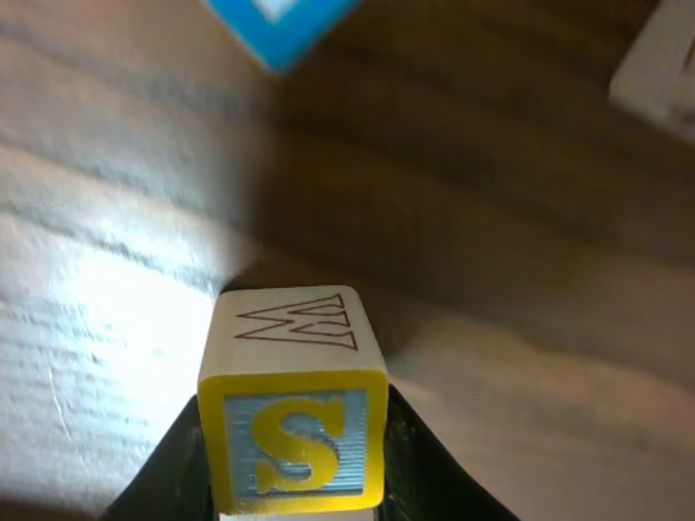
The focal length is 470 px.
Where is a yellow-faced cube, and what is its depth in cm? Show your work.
Location: (293, 378)
Endpoints: (199, 400), (387, 400)
Size in the image = 387 - 199 = 188 px
Actual size ≈ 3.0 cm
Depth = focal length · actual size / size in the image = 470 · 3.0 / 188 = 7.5 cm
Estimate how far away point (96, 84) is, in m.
0.084
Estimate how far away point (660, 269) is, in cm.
9.8
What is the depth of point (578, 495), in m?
0.123
